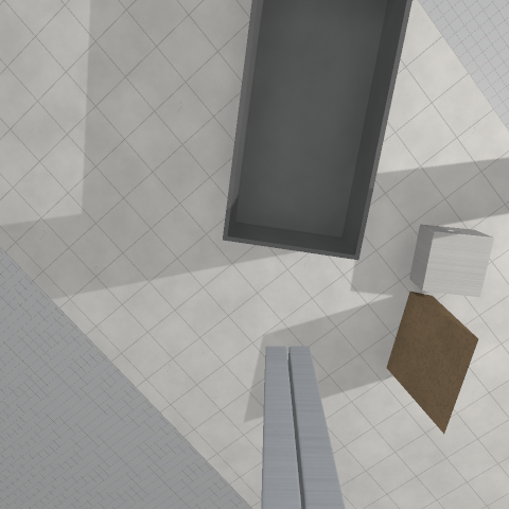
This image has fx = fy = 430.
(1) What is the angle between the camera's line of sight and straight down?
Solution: 14 deg.
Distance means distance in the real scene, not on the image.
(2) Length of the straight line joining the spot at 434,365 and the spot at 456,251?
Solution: 12.3 cm.
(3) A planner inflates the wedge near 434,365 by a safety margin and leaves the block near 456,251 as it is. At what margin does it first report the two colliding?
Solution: 1.5 cm.
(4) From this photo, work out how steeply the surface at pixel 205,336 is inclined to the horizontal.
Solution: 0 deg.
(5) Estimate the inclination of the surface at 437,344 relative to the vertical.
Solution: 13 deg.
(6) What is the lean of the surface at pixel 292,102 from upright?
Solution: 90 deg.
